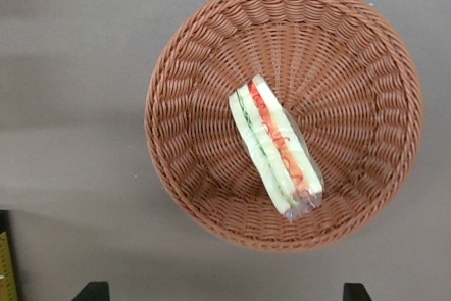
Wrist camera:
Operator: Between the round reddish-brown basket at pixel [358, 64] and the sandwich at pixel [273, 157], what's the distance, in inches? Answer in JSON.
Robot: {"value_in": 6.1}
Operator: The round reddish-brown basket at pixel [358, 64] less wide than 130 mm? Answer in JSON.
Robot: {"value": false}
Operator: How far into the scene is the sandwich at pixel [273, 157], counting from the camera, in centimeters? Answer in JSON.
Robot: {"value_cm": 38.2}
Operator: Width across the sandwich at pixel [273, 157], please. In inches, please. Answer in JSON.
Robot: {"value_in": 2.1}
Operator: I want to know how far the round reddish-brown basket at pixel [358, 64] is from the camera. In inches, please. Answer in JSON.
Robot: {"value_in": 17.4}
